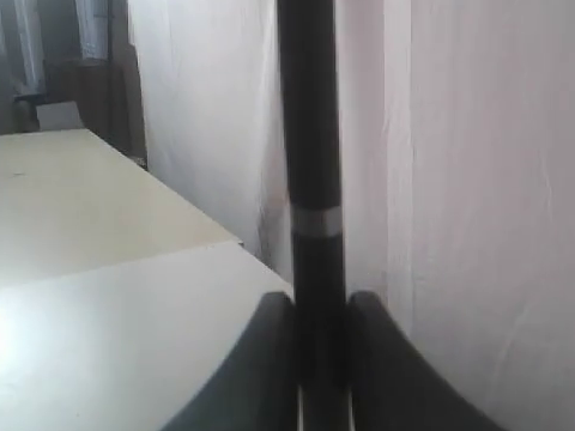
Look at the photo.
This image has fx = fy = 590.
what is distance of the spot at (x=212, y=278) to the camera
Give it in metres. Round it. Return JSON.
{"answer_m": 1.06}
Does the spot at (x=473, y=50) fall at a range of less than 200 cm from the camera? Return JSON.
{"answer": true}
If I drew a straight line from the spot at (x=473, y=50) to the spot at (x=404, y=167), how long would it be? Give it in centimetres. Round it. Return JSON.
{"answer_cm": 21}
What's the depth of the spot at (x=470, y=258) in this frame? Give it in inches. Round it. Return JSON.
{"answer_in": 30}
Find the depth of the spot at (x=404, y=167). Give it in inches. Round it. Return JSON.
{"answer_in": 34}
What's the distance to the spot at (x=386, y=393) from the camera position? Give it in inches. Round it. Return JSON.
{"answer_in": 3}
